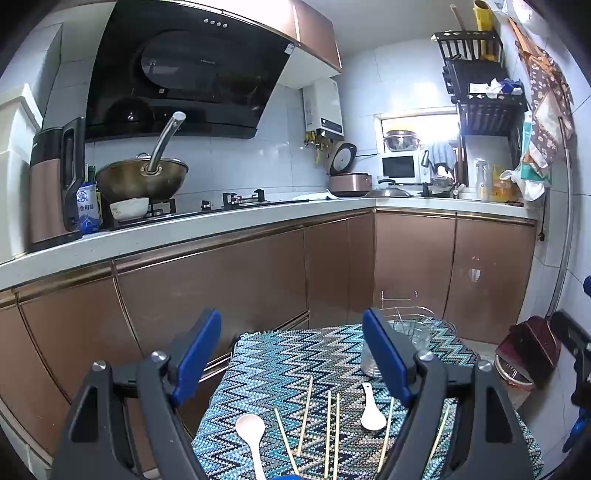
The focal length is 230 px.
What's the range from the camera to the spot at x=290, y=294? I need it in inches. Around 28.9 in.
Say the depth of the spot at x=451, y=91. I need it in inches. Depth: 29.6 in.
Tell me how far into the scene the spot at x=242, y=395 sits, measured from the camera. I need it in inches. About 15.1 in.
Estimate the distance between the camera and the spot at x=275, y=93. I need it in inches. 50.1 in or so.
